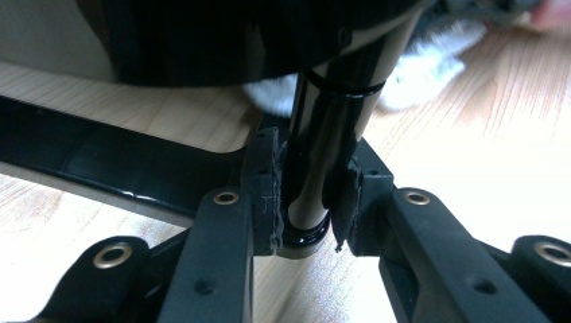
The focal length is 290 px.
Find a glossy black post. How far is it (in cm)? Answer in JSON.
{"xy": [340, 88], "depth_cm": 6.1}
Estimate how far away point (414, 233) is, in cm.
6.2
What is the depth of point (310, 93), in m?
0.065
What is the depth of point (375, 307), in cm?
10.2
